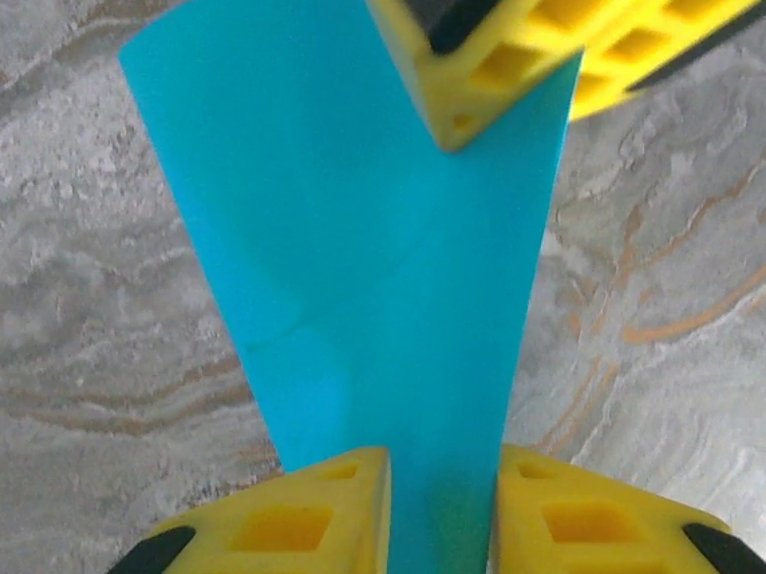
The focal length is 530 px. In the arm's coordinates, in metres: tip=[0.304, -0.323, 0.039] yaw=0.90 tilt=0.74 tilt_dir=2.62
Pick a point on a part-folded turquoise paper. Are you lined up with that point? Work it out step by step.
Part-folded turquoise paper: at (368, 256)
Spot straight below the gripper: (437, 473)
Offset right in the picture ≈ -0.015 m
Offset up in the picture ≈ 0.043 m
Picture right, in the arm's axes = (cos(yaw), sin(yaw)) = (cos(0.90), sin(0.90)) = (0.622, 0.783)
Picture up, in the arm's axes = (-sin(yaw), cos(yaw)) = (-0.783, 0.622)
Move = offset right × picture right + offset up × picture up = -0.015 × (0.622, 0.783) + 0.043 × (-0.783, 0.622) = (-0.043, 0.015) m
Target = tip + move = (0.304, -0.323) + (-0.043, 0.015) = (0.261, -0.308) m
Distance to move = √((-0.043)² + 0.015²) = 0.046 m
Lined up (within 0.02 m)? 0.046 ≥ 0.02, so no
